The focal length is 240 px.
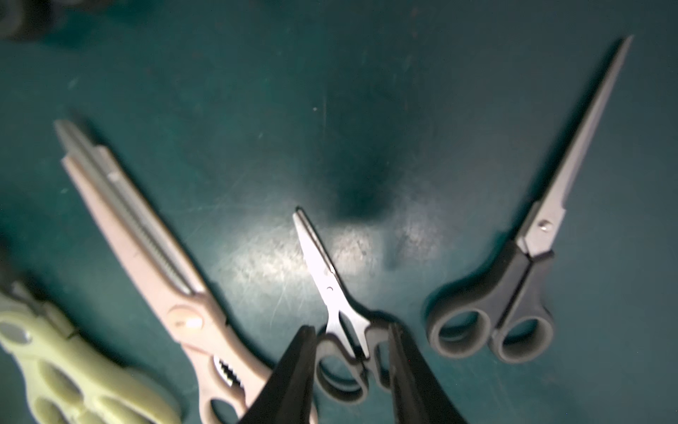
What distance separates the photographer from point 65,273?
11.8cm

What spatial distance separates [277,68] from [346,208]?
0.056m

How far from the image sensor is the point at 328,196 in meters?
0.101

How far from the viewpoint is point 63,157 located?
0.096m

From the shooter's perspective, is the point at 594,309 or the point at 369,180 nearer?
the point at 369,180

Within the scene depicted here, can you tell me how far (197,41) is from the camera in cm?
8.1

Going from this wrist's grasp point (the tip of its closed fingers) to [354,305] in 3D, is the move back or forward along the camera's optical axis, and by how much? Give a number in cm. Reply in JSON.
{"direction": "forward", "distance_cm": 2.9}

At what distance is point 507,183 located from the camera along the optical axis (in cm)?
9.9

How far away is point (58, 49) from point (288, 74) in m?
0.080

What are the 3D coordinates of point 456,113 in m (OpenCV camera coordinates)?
(0.043, -0.033, 0.089)

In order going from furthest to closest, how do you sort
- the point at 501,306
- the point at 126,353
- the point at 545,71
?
the point at 126,353 → the point at 501,306 → the point at 545,71

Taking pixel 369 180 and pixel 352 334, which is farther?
pixel 352 334

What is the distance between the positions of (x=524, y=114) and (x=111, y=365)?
239 mm

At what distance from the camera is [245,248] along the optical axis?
0.111 meters

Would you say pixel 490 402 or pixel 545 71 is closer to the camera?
pixel 545 71

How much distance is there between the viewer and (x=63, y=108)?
8.9cm

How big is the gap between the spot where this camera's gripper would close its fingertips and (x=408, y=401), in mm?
32

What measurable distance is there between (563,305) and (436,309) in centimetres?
6.8

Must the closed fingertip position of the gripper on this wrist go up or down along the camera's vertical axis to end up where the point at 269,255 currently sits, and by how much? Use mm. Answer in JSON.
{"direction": "up", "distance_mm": 31}

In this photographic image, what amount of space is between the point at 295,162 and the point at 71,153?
85 millimetres

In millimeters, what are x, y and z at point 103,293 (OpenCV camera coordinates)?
(-122, 40, 122)

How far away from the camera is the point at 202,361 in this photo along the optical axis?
13.0 cm

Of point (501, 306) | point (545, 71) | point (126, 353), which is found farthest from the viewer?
point (126, 353)

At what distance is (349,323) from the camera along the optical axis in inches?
4.99

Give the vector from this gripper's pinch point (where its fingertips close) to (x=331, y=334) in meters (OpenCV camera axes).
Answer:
(-0.005, 0.012, 0.033)

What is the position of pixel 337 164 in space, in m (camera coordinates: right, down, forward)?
(-0.001, -0.017, 0.096)

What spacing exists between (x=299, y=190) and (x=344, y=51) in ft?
0.165
